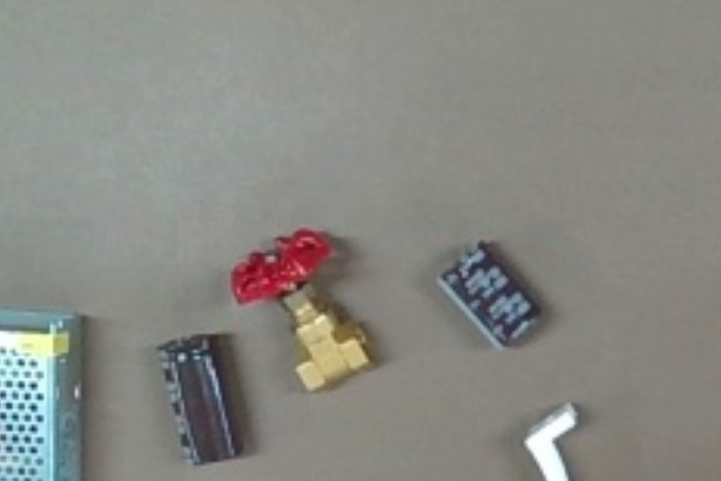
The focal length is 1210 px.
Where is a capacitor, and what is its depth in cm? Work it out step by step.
Location: (201, 401)
Endpoints: (190, 336), (215, 461)
Size in the image = sqrt((215 - 190)^2 + (461 - 336)^2) = 127 px
True size: about 6.3 cm
Depth = focal length * true size / size in the image = 1210 * 6.3 / 127 = 60.0 cm
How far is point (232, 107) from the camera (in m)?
0.595
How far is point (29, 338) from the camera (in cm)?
57.8
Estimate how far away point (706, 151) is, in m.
0.590
